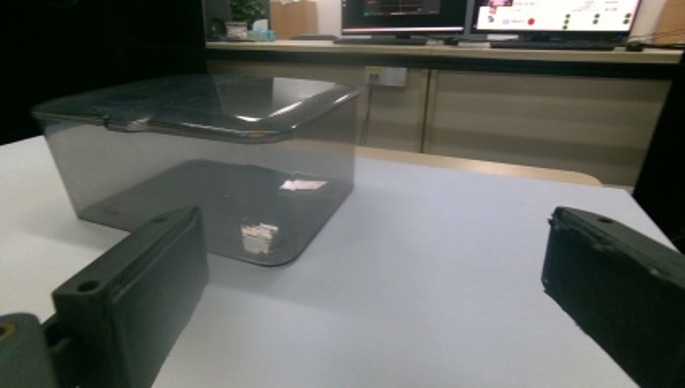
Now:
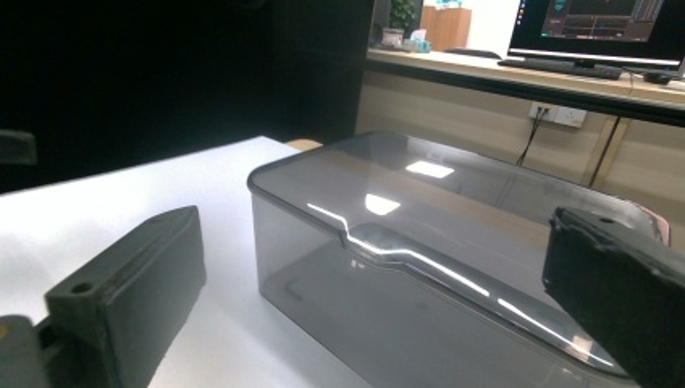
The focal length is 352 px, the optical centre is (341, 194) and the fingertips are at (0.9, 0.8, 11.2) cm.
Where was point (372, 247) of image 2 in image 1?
[128, 120]
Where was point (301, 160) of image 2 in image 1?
[92, 92]
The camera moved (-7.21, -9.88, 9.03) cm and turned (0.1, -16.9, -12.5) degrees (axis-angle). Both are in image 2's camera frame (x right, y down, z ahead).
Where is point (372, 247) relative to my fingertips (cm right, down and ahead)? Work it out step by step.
Same point in image 1: (128, 120)
Lens distortion: small
Corrected for the turn = (128, 120) rotated by (-0.1, 16.9, 12.5) degrees = (269, 100)
Parallax in y = 100 - 247 = -147 px
Pixels from centre = 100 - 194 = -94 px
Depth = (focal length * move down - pixels from centre * move ahead) / parallax = (352 * (-9.88) - (-94) * 9.03) / (-147) = (-3477.76 - (-848.82)) / (-147) = -2628.94 / (-147) = 17.9 cm
Right of the camera = (x - centre x) * depth / focal length = (372 - 341) * 17.9 / 352 = 1.6 cm
Down from the camera = (y - centre y) * depth / focal length = (247 - 194) * 17.9 / 352 = 2.7 cm
From the fingertips = (right, down, depth) - fingertips = (1.6, 2.7, 17.9) - (0.9, 0.8, 11.2) = (0.7, 1.9, 6.7) cm
Between the fingers? no
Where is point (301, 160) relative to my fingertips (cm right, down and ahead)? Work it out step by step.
Same point in image 1: (92, 92)
Lens distortion: small
Corrected for the turn = (92, 92) rotated by (-0.1, 16.9, 12.5) degrees = (246, 72)
Parallax in y = 72 - 160 = -88 px
Pixels from centre = 72 - 194 = -122 px
Depth = (focal length * move down - pixels from centre * move ahead) / parallax = (352 * (-9.88) - (-122) * 9.03) / (-88) = (-3477.76 - (-1101.66)) / (-88) = -2376.1 / (-88) = 27.0 cm
Right of the camera = (x - centre x) * depth / focal length = (301 - 341) * 27.0 / 352 = -3.1 cm
Down from the camera = (y - centre y) * depth / focal length = (160 - 194) * 27.0 / 352 = -2.6 cm
From the fingertips = (right, down, depth) - fingertips = (-3.1, -2.6, 27.0) - (0.9, 0.8, 11.2) = (-4.0, -3.4, 15.8) cm
Between the fingers? no
